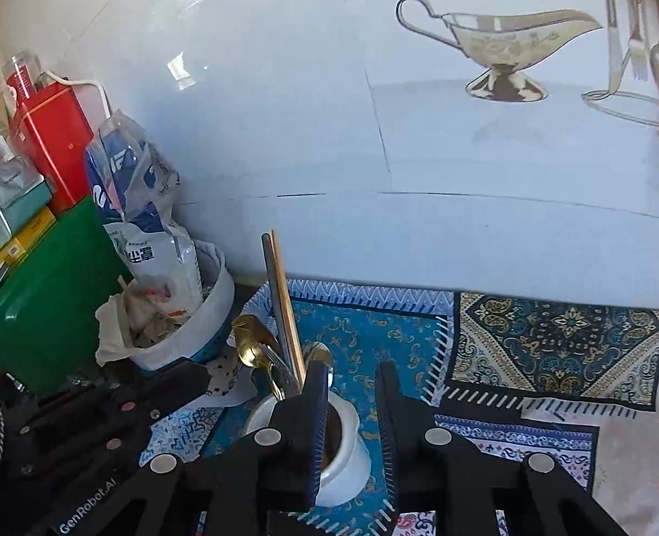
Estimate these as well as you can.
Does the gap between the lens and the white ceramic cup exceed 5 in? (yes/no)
Yes.
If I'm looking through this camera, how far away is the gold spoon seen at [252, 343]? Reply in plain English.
The gold spoon seen at [252, 343] has a depth from the camera of 9.7 in.
